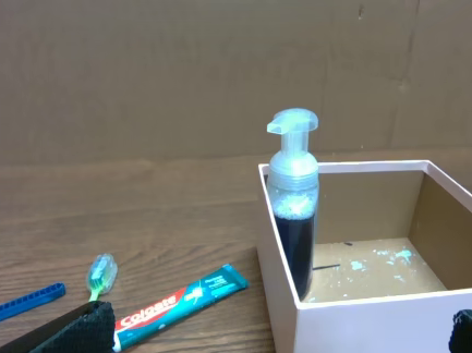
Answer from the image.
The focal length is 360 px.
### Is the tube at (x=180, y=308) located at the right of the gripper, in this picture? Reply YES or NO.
NO.

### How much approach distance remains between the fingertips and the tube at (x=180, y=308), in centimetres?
15.5 cm.

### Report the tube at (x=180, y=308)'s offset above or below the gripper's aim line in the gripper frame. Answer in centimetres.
14.3 cm down.

